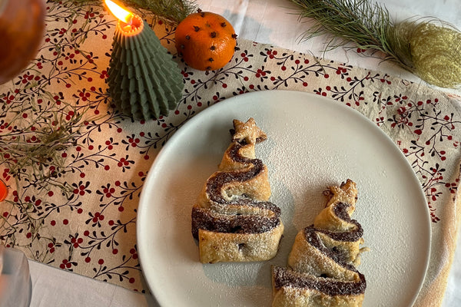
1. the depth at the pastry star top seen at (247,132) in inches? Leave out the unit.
25.0
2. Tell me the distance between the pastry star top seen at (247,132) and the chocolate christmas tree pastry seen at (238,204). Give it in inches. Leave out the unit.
2.9
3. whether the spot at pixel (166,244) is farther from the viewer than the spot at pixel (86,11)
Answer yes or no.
No
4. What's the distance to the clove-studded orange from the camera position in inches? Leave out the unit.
25.5
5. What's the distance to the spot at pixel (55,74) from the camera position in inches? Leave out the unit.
27.5
